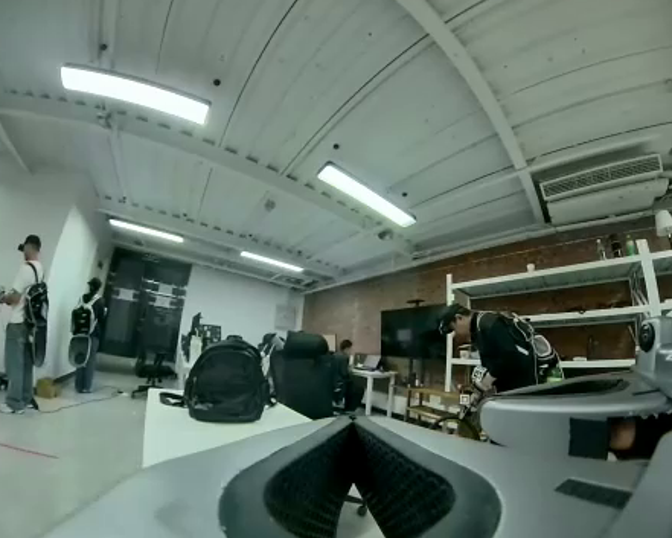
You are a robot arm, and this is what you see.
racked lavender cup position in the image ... Not in this picture
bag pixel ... 229,381
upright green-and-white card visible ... N
